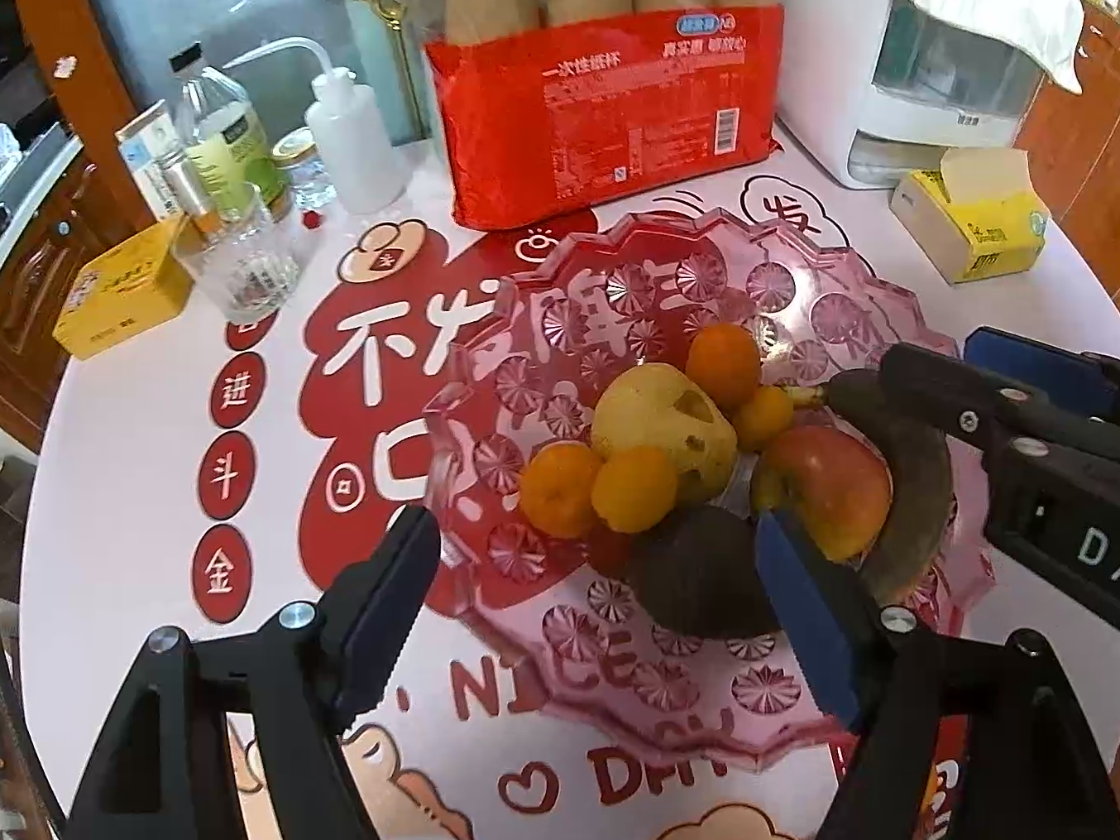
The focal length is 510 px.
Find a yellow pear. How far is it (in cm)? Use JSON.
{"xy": [660, 421], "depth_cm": 21.6}
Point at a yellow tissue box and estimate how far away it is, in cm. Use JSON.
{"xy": [971, 222], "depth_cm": 31.1}
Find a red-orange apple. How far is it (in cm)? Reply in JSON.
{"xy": [834, 483], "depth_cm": 19.9}
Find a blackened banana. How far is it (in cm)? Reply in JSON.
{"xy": [921, 492], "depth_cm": 19.3}
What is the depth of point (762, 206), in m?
0.387
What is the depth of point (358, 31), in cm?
36.8
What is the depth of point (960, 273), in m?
0.327
